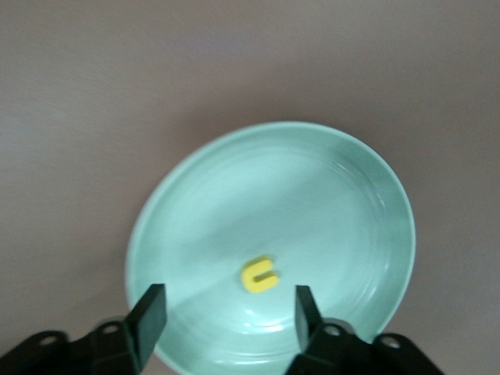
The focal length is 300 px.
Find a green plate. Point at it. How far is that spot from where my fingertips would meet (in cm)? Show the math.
Where the fingertips would meet: pixel (232, 298), depth ≈ 16.4 cm
Green plate: pixel (344, 196), depth ≈ 21.9 cm
Forward = object depth - fingertip depth = 21.9 - 16.4 = 5.5 cm
Right of the fingertips ≈ 7.8 cm
Down from the fingertips ≈ -5.4 cm
Straight-line distance = sqrt(forward^2 + right^2 + down^2) = sqrt(5.5^2 + 7.8^2 + (-5.4)^2) = 11.0 cm
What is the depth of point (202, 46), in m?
0.184
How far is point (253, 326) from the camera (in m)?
0.232
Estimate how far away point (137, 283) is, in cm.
18.6
